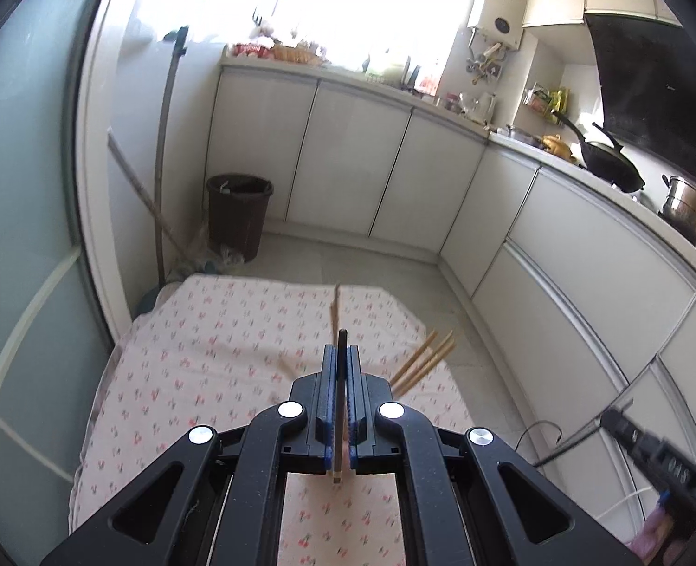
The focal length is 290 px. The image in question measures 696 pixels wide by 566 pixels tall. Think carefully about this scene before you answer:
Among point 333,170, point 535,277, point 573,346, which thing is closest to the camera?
point 573,346

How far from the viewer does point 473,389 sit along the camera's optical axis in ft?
2.872

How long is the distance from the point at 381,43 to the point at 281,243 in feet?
3.927

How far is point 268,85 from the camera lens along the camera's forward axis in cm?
90.1

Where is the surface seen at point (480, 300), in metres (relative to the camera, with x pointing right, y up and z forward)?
(0.560, -0.074, 1.123)

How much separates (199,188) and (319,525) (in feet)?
3.964

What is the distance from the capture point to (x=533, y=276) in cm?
83.9

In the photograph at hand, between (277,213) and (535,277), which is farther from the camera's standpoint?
(277,213)

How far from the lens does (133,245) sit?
586mm

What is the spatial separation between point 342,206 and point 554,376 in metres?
1.093

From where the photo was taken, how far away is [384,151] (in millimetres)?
1129

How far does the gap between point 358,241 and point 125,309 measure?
1121mm

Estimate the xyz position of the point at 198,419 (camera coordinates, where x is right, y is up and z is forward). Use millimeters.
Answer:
(-209, -192, 329)

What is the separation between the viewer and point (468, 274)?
1.218m

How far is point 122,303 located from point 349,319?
454mm

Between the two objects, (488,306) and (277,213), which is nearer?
(488,306)

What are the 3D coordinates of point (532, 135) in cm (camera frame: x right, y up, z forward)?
(84.6, 67.0, 97.6)

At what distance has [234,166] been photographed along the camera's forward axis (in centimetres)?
108.3

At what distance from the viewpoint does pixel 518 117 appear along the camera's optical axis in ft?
4.060

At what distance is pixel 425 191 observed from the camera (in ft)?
4.157

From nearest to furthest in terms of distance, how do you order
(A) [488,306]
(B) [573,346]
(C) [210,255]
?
1. (B) [573,346]
2. (C) [210,255]
3. (A) [488,306]

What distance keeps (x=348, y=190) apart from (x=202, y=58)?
830 millimetres

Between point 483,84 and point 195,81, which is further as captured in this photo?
point 483,84
